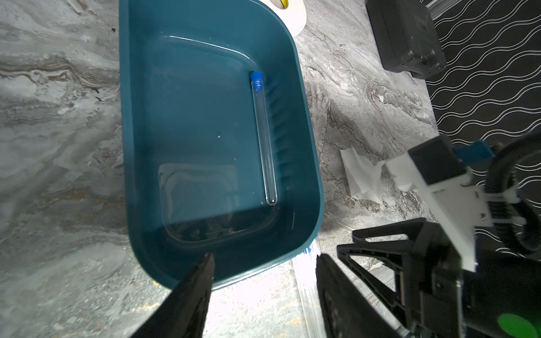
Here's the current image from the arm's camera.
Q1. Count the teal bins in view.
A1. There is one teal bin.

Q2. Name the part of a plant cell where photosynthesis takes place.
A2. Photosynthesis takes place in the chloroplasts.

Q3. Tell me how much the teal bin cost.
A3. I can't tell the bin's price from the photo.

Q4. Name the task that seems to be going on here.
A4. Sorting or picking up test tubes

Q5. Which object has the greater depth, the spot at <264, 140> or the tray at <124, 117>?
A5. the spot at <264, 140>

